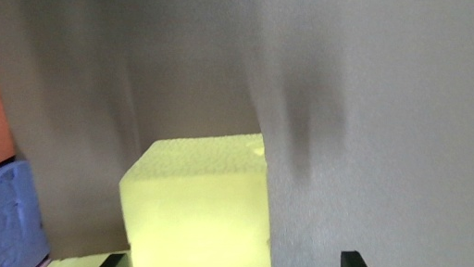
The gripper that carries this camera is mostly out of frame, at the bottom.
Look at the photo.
**Question:** How far are the tips of the gripper jaws from the yellow cube? Reply in plain English.
**Answer:** Right now, the yellow cube is 1.5 inches from the gripper tips.

